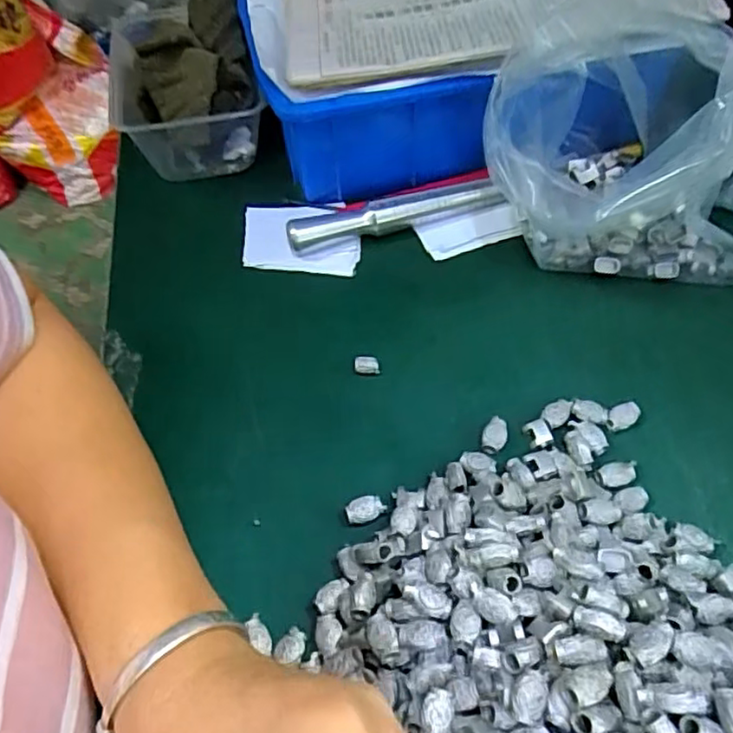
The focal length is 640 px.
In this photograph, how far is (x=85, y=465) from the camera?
9.97 inches

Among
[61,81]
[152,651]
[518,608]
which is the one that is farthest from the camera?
[61,81]

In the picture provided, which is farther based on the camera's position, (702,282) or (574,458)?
(702,282)

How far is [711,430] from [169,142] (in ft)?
1.408

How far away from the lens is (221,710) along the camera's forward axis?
185mm

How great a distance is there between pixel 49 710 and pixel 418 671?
13.7 centimetres

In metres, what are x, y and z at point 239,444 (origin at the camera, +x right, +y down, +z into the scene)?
(-0.074, 0.045, 0.375)

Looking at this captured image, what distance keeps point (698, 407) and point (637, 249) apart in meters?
0.112

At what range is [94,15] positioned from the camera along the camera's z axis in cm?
238.2

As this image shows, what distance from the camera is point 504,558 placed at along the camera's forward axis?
274 millimetres

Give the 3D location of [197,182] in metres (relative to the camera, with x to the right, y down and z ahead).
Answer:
(-0.132, -0.144, 0.499)

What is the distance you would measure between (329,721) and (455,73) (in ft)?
1.220

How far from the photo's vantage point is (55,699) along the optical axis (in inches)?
8.05

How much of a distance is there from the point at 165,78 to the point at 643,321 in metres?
0.392

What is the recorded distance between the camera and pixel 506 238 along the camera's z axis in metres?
0.445

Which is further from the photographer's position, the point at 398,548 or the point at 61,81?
the point at 61,81

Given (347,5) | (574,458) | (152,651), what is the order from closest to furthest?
(152,651) → (574,458) → (347,5)

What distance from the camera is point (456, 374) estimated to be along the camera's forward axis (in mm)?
374

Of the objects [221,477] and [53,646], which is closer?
[53,646]

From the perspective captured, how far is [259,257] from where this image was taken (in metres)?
0.438

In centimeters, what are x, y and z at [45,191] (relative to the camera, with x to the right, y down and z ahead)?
(-90.0, -49.2, 179.1)

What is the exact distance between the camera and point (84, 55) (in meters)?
2.036

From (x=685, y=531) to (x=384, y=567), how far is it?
14.8cm
